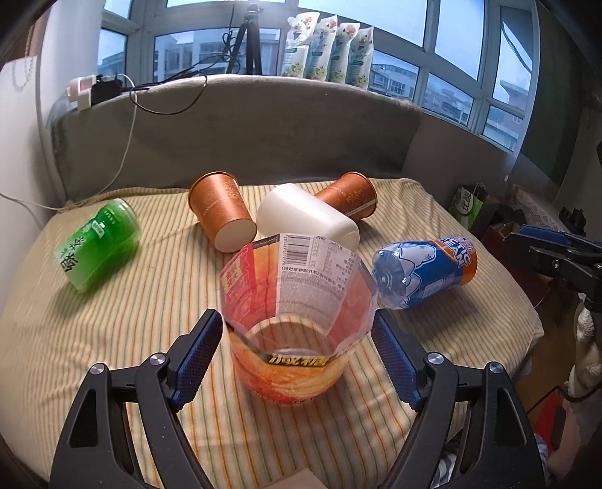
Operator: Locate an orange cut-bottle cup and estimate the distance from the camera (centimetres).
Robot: column 297, row 331, 19.2 cm
